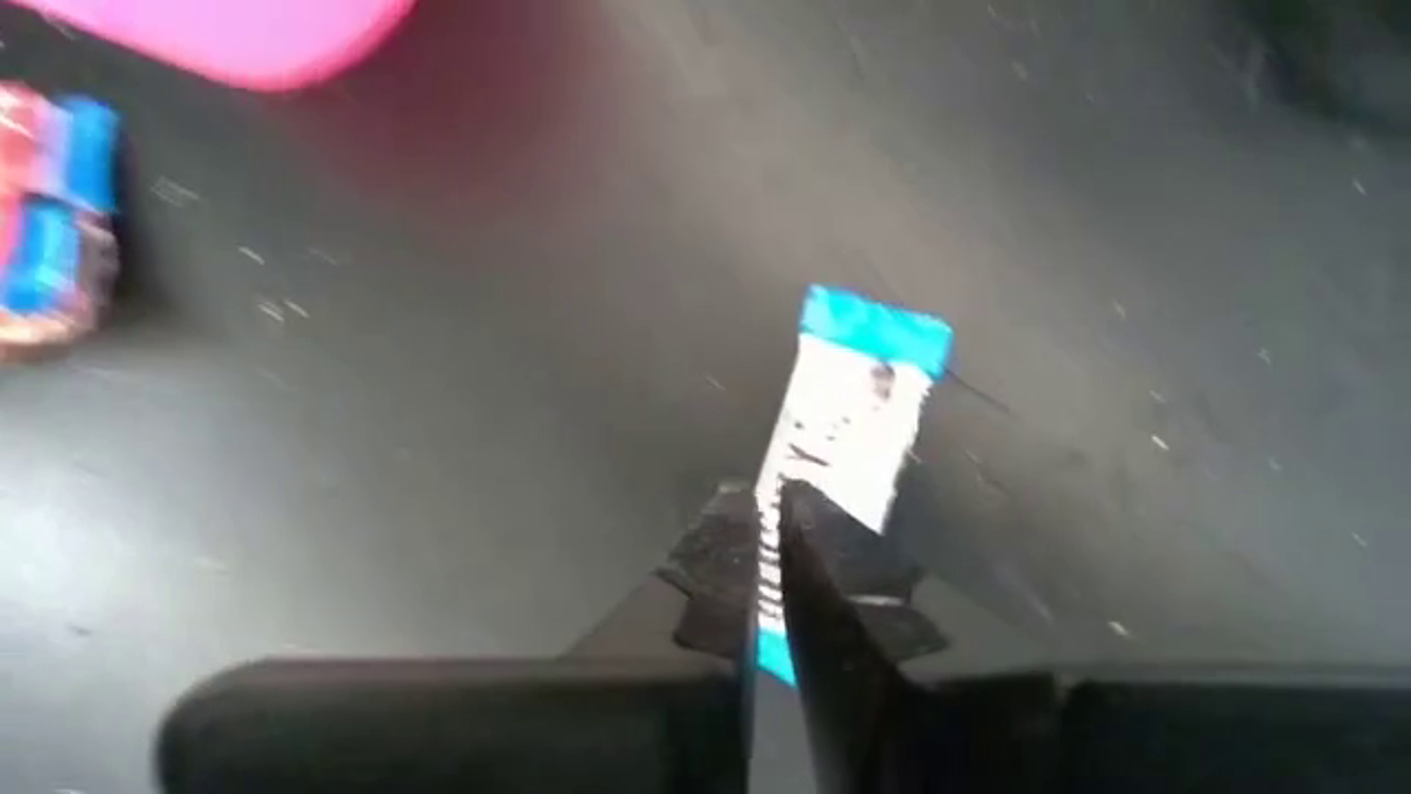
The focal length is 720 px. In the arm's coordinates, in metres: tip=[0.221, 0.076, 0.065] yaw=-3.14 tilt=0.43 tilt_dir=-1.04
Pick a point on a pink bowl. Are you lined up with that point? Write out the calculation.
Pink bowl: at (267, 45)
Where the gripper would land: (813, 468)
Offset right in the image: about -0.147 m
Offset up in the image: about 0.113 m
Image right, in the arm's axes = (cos(yaw), sin(yaw)) = (cos(-3.14), sin(-3.14)) = (-1.000, -0.002)
Image up, in the arm's axes = (-sin(yaw), cos(yaw)) = (0.002, -1.000)
Move = offset right * image right + offset up * image up = -0.147 * (-1.000, -0.002) + 0.113 * (0.002, -1.000) = (0.147, -0.113) m
Target = tip + move = (0.221, 0.076) + (0.147, -0.113) = (0.368, -0.037) m
Length of the move = sqrt(0.147^2 + (-0.113)^2) = 0.185 m
Lined up (within 0.02 m)? 0.185 >= 0.02, so no
